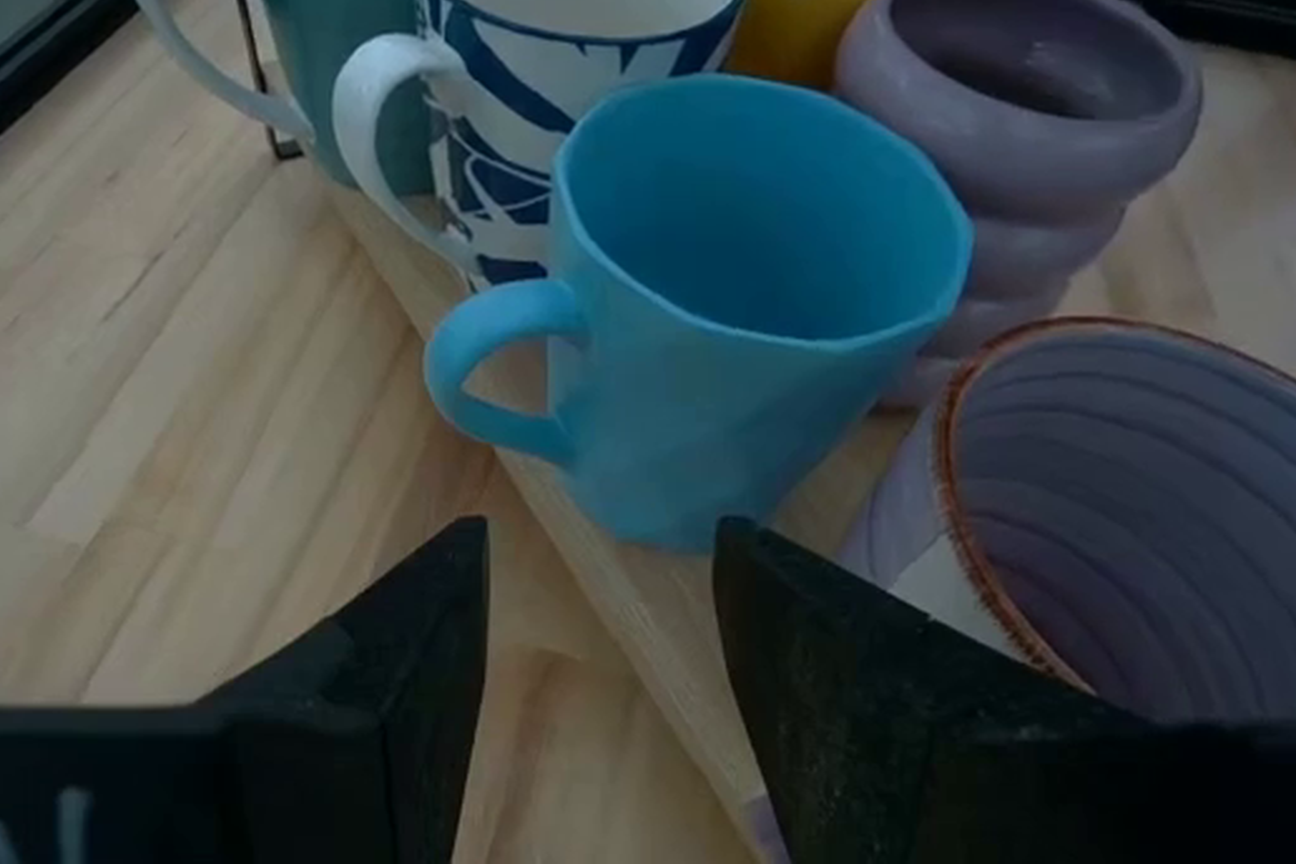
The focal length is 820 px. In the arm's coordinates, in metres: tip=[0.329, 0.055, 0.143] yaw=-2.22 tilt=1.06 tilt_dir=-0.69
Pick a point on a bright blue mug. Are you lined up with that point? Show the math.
Bright blue mug: at (737, 287)
Spot straight below the gripper: (542, 840)
Gap right in the image ~ 0.046 m
Gap up in the image ~ 0.116 m
Image right, in the arm's axes = (cos(yaw), sin(yaw)) = (cos(-2.22), sin(-2.22)) = (-0.605, -0.797)
Image up, in the arm's axes = (-sin(yaw), cos(yaw)) = (0.797, -0.605)
Move = gap right * image right + gap up * image up = 0.046 * (-0.605, -0.797) + 0.116 * (0.797, -0.605) = (0.065, -0.107) m
Target = tip + move = (0.329, 0.055) + (0.065, -0.107) = (0.394, -0.052) m
Length of the move = sqrt(0.065**2 + (-0.107)**2) = 0.125 m
Lined up (within 0.02 m)? 0.125 >= 0.02, so no
